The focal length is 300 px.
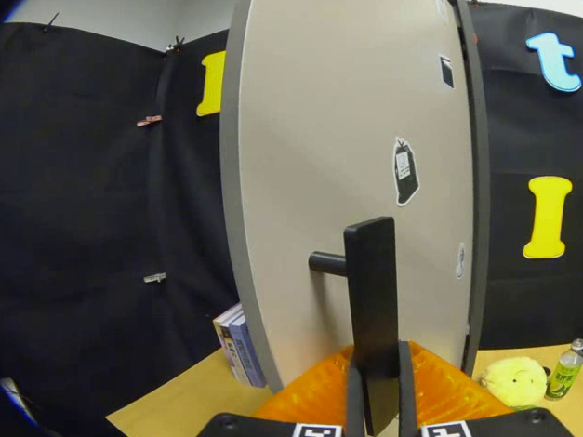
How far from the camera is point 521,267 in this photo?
0.645 meters

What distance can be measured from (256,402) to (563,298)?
3.039ft

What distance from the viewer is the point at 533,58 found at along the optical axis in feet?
1.734

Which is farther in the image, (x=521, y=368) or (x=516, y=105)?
(x=516, y=105)

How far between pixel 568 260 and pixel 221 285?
43.78 inches

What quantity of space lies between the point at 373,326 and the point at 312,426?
5.6cm

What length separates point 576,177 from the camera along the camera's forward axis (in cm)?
53.2

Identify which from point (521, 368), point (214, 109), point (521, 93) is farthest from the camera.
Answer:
point (214, 109)

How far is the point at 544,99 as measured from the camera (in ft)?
1.774

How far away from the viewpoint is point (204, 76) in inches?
38.75

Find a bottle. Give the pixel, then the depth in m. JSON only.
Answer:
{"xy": [566, 370], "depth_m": 0.311}

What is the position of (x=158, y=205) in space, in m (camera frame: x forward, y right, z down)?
(1.092, -0.517, -0.052)

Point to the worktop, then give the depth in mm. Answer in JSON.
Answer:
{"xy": [190, 414], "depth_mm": 600}

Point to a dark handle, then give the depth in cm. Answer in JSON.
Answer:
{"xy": [371, 307], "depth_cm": 11.3}

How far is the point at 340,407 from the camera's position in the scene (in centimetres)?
8.6

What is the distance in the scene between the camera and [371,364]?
0.111 metres

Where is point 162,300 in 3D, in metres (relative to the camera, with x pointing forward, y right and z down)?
(1.111, -0.541, 0.361)

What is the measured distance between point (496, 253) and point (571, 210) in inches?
10.31

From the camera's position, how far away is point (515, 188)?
2.051ft

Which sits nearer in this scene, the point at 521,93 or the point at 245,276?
the point at 245,276

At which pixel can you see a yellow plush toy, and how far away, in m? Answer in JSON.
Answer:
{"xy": [512, 381], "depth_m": 0.388}
